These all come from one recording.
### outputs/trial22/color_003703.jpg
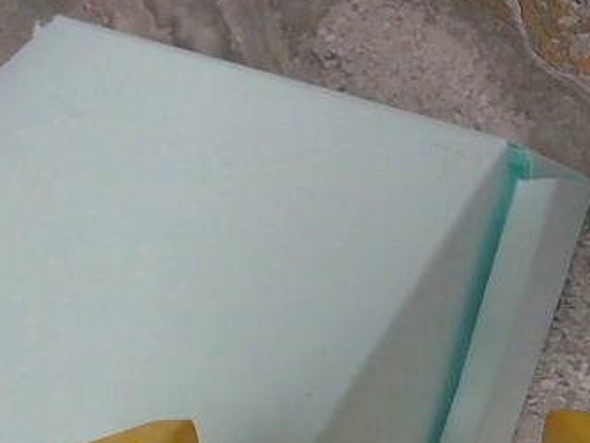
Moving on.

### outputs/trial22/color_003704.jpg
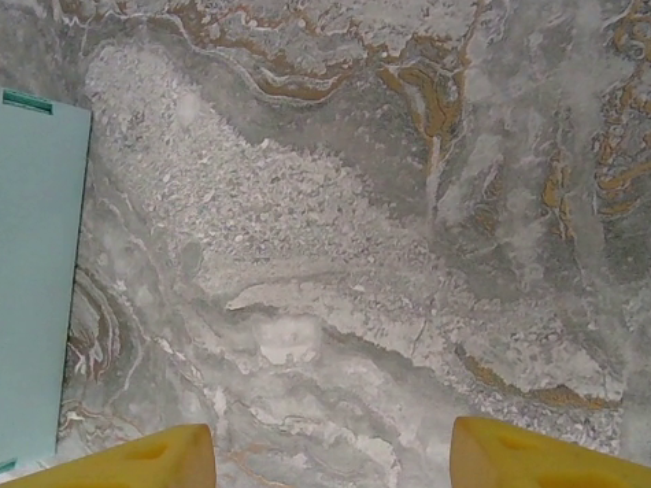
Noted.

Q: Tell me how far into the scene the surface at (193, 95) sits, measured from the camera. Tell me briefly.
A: The depth is 19.5 centimeters.
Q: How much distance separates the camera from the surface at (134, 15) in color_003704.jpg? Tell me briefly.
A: About 21.3 centimeters from the camera.
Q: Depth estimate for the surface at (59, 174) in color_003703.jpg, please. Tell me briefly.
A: Somewhere near 15.7 centimeters.
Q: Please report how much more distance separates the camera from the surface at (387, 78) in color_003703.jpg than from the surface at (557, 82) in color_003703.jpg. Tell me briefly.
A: It's 2.9 centimeters deeper.
